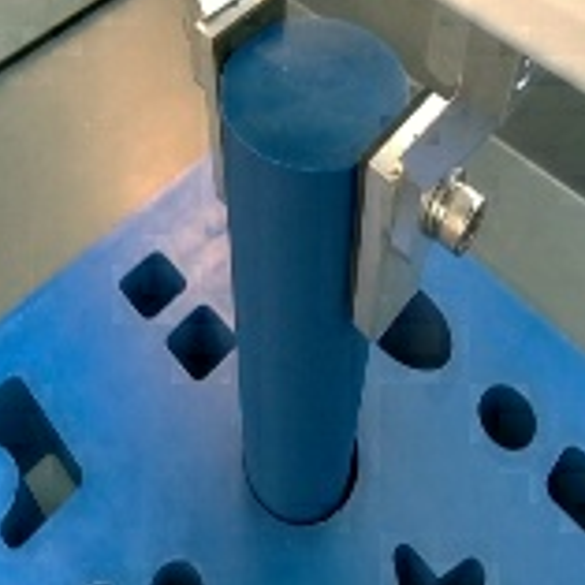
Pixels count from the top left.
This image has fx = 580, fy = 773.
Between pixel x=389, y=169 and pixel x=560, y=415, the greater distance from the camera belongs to pixel x=560, y=415.
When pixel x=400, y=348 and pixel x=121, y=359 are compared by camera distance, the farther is pixel x=400, y=348.
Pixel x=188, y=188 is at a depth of 28 centimetres.
